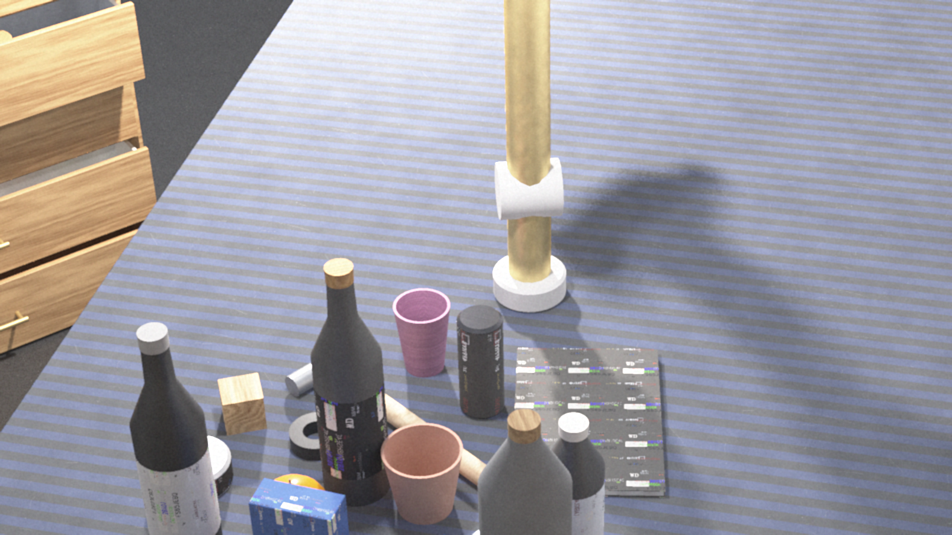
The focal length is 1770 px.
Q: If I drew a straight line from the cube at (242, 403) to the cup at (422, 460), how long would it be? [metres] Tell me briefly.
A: Estimated: 0.23 metres.
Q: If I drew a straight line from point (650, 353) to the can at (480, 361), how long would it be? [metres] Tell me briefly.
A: Estimated: 0.24 metres.
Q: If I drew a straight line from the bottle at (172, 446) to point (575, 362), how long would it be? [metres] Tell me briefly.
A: Estimated: 0.56 metres.
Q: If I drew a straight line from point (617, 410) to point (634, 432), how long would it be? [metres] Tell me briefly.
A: Estimated: 0.04 metres.
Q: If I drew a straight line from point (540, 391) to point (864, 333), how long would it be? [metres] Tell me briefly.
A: Estimated: 0.42 metres.
